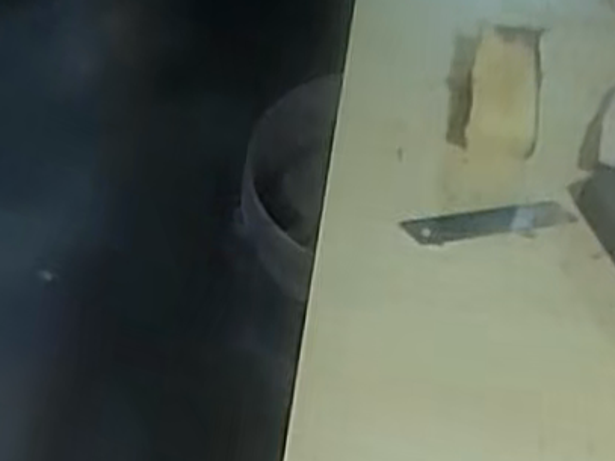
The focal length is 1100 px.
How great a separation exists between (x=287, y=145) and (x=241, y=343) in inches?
16.29

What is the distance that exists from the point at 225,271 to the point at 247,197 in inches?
11.31

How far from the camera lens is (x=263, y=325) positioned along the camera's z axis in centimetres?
159.0

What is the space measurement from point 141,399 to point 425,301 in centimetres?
108.8

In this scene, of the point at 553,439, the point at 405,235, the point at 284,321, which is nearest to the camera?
the point at 553,439

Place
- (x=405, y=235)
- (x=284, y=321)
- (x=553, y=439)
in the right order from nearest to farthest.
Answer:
(x=553, y=439)
(x=405, y=235)
(x=284, y=321)

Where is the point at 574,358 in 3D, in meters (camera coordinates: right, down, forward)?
(0.144, 0.069, 0.596)

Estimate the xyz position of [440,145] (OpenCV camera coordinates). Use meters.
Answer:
(0.080, -0.051, 0.660)

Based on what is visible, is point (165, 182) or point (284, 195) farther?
point (165, 182)

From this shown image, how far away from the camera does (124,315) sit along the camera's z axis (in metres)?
1.664

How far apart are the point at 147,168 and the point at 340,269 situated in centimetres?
117.4

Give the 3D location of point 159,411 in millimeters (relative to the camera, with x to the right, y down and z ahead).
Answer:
(-217, 265, 1627)

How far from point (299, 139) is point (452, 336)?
68.0 centimetres

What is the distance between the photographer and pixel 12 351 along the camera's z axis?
168.7 centimetres

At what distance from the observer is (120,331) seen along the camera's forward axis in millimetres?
1664

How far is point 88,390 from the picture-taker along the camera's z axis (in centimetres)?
166.3

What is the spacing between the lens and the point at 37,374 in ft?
5.504

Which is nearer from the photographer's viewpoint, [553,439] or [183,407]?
[553,439]

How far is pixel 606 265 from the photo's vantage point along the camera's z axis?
0.626 meters

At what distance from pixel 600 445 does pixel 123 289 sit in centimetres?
118.4

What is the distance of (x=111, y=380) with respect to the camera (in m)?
1.659

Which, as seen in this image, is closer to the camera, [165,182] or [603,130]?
[603,130]

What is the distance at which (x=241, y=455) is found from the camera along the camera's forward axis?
1.566 m
